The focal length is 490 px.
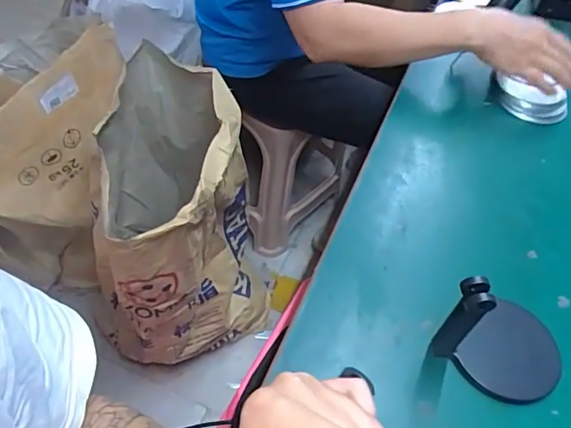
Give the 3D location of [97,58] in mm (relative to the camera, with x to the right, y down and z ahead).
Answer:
(-335, -276, 864)

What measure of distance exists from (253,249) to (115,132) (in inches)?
21.84

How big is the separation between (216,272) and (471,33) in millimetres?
632

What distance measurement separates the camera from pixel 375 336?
1.596 ft

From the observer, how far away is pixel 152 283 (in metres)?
0.732

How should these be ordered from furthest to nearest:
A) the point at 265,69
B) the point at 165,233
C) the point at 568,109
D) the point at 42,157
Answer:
the point at 265,69 → the point at 42,157 → the point at 568,109 → the point at 165,233

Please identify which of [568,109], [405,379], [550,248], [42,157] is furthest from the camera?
[42,157]

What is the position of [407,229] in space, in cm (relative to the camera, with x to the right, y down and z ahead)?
(13.5, 1.7, 55.5)

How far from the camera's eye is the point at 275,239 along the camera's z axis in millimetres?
1345

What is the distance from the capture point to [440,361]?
0.462 metres

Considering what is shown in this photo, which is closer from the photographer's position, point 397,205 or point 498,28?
point 397,205

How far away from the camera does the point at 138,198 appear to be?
108.4 centimetres

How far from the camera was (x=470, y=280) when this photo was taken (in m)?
0.389

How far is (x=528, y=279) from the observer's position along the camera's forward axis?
53.2 centimetres

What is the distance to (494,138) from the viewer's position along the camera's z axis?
26.76 inches

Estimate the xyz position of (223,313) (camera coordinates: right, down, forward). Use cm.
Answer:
(-13.4, 21.4, 105.6)

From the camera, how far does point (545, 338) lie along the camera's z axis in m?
0.475

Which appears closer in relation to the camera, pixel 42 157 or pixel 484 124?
pixel 484 124

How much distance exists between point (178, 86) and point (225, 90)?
0.463 feet

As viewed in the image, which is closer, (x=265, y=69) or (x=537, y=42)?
(x=537, y=42)

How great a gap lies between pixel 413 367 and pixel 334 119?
658 mm

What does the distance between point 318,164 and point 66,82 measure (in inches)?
35.50

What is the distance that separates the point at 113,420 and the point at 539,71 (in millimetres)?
667
